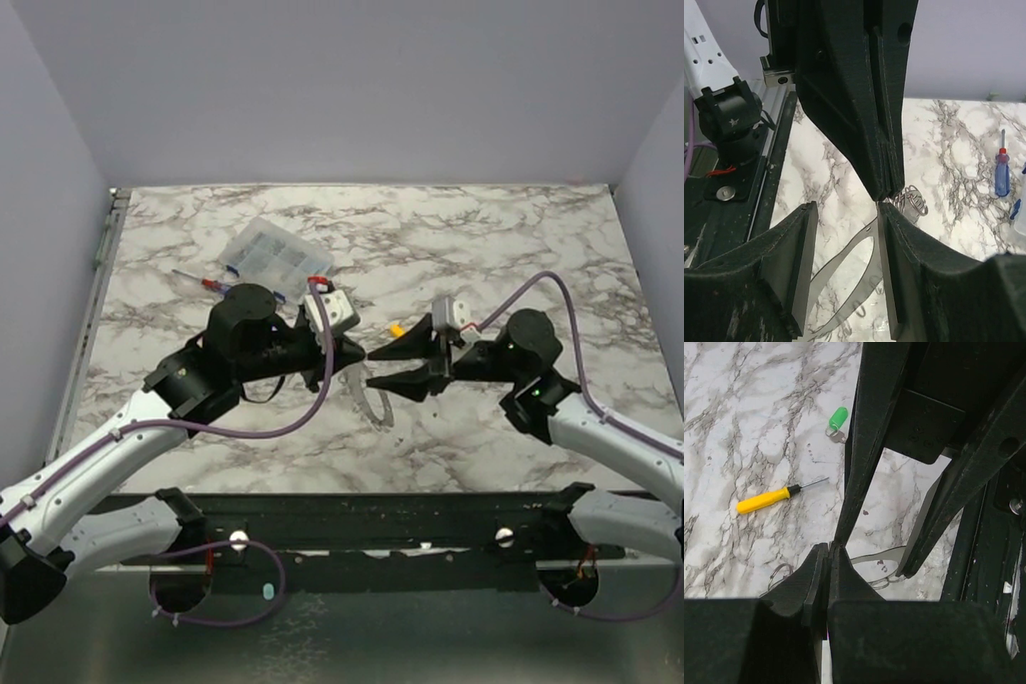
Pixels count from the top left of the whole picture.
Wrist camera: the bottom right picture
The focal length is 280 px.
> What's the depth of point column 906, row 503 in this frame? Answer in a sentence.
It's roughly 44 centimetres from the lens.
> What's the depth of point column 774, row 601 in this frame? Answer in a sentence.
It's roughly 7 centimetres from the lens.
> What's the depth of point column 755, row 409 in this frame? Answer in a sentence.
It's roughly 50 centimetres from the lens.
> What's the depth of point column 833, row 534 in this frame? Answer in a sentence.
It's roughly 41 centimetres from the lens.
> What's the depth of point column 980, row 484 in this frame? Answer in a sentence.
It's roughly 13 centimetres from the lens.
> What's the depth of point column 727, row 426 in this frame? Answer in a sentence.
It's roughly 48 centimetres from the lens.
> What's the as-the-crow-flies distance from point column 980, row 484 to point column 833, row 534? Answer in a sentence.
That's roughly 30 centimetres.
